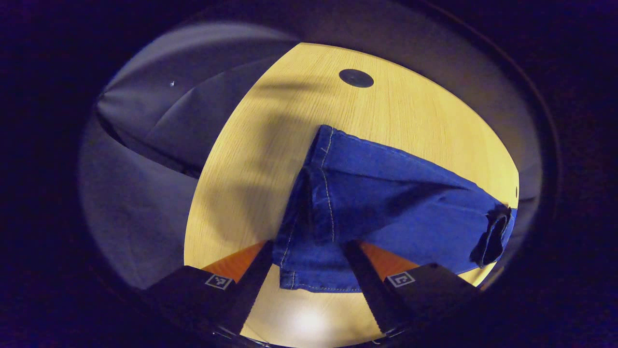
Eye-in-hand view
Question: Distance of the surface at (297, 249) from the lens? Use cm.
Answer: 13.5

Question: From where this photo was taken, how far away is the surface at (361, 68)? Use cm.
Answer: 18.6

Question: Depth to the cuffs at (314, 193), please. Use cm.
Answer: 14.2

